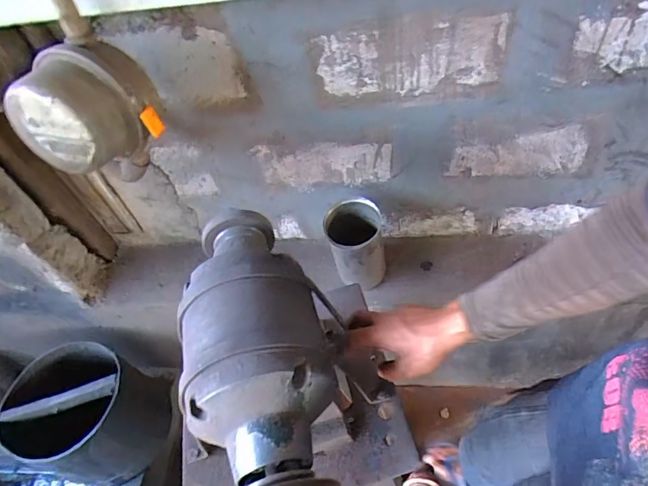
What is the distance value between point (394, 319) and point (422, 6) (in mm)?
489

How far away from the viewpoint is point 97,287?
116.6cm

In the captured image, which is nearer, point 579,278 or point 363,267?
point 579,278

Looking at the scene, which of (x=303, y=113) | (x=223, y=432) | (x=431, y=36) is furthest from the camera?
(x=303, y=113)

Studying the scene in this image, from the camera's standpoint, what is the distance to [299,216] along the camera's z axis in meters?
1.097

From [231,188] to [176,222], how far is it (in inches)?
8.30

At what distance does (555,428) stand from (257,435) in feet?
1.145

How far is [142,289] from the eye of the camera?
46.02 inches

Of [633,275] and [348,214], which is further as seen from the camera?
[348,214]

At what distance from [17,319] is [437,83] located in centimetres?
129.0

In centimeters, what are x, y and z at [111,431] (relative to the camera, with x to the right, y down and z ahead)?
(-51.6, 46.1, 109.1)

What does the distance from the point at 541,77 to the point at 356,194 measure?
1.492ft

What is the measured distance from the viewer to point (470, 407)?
1.342m

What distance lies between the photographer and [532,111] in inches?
31.20

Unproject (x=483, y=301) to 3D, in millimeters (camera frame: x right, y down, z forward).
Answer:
(173, 63, 447)

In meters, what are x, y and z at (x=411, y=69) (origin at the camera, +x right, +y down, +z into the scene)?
(0.161, -0.315, 0.763)

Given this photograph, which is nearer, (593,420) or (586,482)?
(586,482)

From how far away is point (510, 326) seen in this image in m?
0.442

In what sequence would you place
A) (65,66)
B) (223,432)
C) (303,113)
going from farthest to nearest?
(303,113)
(65,66)
(223,432)

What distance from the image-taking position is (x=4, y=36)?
71.2 cm

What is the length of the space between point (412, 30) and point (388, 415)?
613mm

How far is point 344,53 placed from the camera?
29.84 inches

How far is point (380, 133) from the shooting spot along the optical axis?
87.3 centimetres
